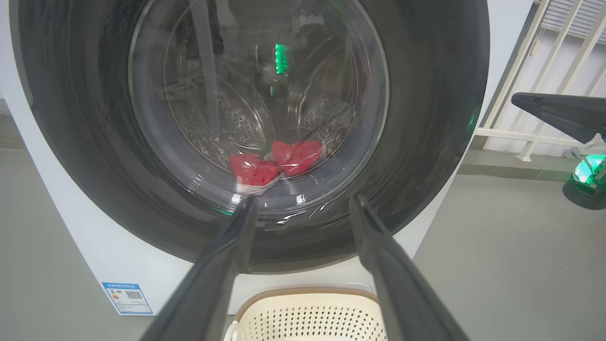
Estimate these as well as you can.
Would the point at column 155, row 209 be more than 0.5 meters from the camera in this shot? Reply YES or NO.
NO
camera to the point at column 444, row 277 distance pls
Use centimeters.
about 64.6 centimeters
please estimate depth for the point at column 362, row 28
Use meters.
about 0.251 meters
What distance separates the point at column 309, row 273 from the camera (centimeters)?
about 42.8 centimeters
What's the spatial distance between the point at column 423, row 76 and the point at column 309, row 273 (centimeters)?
about 36.6 centimeters
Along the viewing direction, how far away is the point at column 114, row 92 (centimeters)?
about 24.8 centimeters
